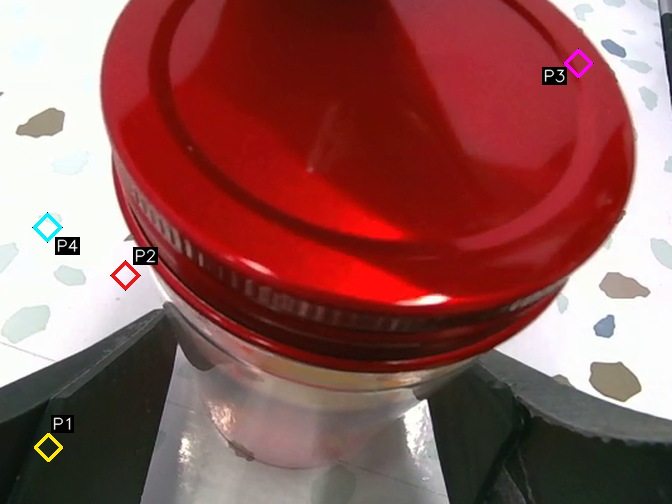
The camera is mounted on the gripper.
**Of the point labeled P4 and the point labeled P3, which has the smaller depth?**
It's the point labeled P3.

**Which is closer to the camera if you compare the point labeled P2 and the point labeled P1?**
Looks like the point labeled P1.

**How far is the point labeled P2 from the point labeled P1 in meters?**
Roughly 0.105 m.

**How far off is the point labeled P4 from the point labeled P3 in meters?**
~0.178 m

